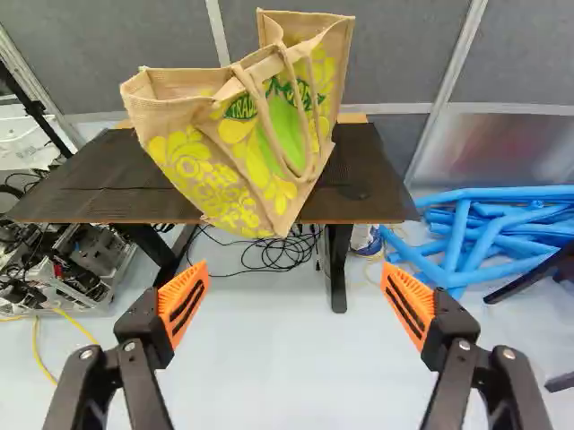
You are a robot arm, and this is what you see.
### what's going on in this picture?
a gripper with orange fingers is facing a dark table with a tan and yellow floral bag leaning over its edge, with cables and blue tubes around it.

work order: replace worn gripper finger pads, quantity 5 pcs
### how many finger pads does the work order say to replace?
the work order says to replace 5 pcs.

### The bag at pixel (238,149) vs the surface at (260,325), which is nearer the lens?
the bag at pixel (238,149)

### how far is the bag at pixel (238,149) from the surface at (370,145) in real life
50.1 cm

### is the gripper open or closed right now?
it's open

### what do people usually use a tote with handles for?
carrying groceries or other items

